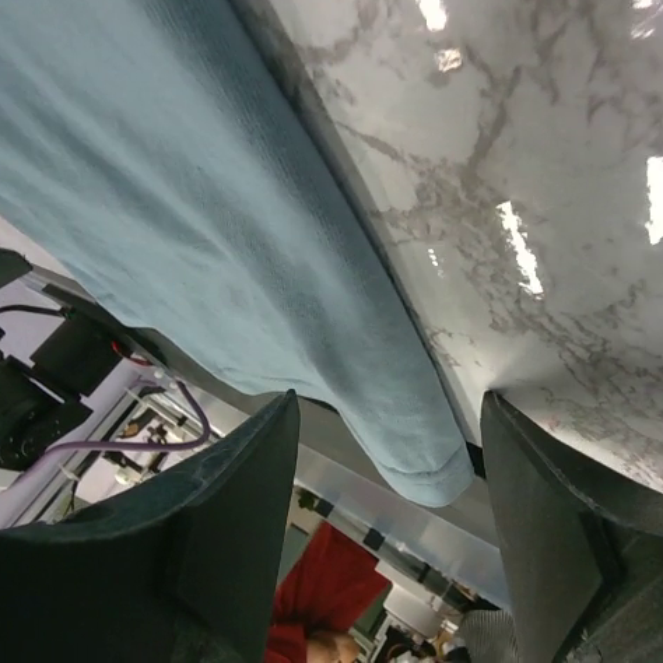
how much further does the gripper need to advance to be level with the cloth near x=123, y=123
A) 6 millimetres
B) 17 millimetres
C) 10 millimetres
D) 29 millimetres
D)
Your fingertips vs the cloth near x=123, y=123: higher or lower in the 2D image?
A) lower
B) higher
A)
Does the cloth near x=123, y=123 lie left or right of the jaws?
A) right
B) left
B)
